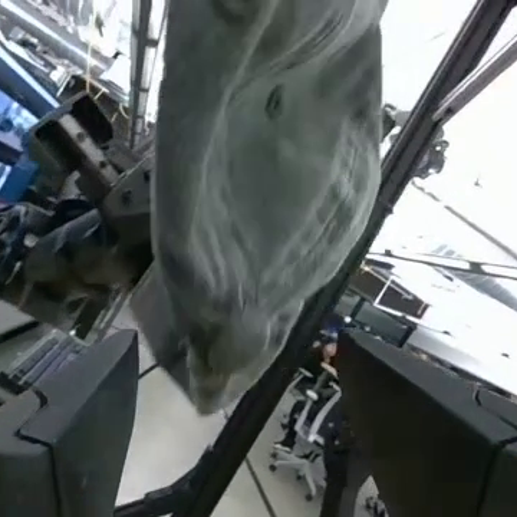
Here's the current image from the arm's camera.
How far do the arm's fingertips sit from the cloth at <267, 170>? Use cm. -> 4.3 centimeters
